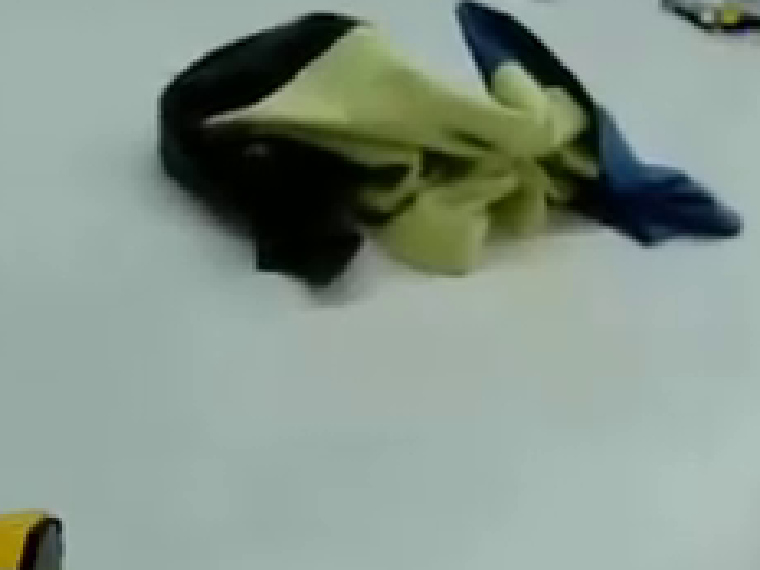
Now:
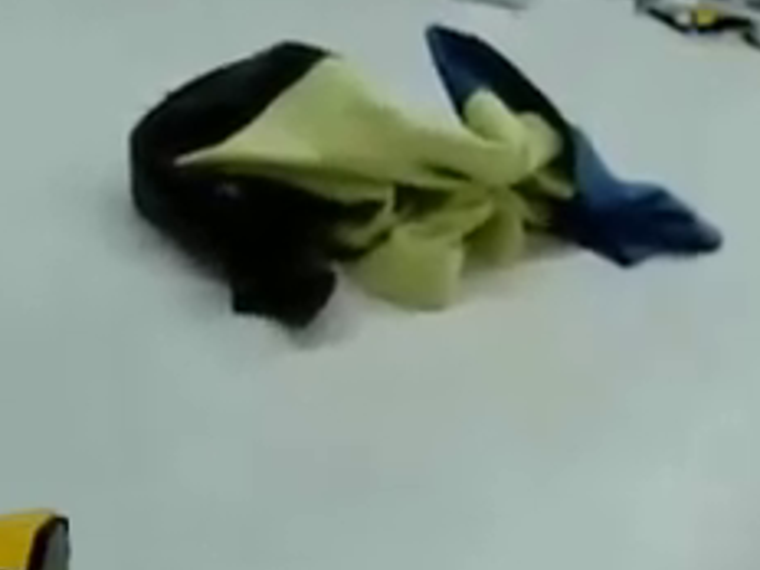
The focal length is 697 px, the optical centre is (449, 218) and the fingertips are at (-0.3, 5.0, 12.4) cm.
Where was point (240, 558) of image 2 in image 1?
[253, 516]
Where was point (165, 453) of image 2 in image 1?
[181, 408]
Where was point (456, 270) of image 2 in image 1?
[480, 238]
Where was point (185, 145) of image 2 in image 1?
[214, 107]
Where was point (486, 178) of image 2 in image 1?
[511, 148]
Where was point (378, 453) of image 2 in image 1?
[396, 414]
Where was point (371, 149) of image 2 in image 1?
[399, 114]
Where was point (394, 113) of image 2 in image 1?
[423, 80]
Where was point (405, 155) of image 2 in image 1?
[432, 121]
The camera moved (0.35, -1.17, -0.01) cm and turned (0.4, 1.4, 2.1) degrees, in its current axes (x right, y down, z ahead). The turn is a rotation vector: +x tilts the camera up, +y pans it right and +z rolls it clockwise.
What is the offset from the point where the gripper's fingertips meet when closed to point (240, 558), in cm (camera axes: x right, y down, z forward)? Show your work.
In image 1: (253, 516)
Lens distortion: too large to triangulate
Estimated depth ≈ 18.5 cm
Right of the camera ≈ -6.3 cm
Down from the camera ≈ 10.2 cm
Offset = (right, down, depth) − fingertips = (-6.3, 10.2, 18.5) − (-0.3, 5.0, 12.4) = (-6.0, 5.2, 6.1) cm
Between the fingers? no
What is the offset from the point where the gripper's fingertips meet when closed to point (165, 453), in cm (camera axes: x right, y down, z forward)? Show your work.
In image 1: (181, 408)
Lens distortion: too large to triangulate
Estimated depth ≈ 21.2 cm
Right of the camera ≈ -9.6 cm
Down from the camera ≈ 8.0 cm
Offset = (right, down, depth) − fingertips = (-9.6, 8.0, 21.2) − (-0.3, 5.0, 12.4) = (-9.3, 3.0, 8.8) cm
Between the fingers? no
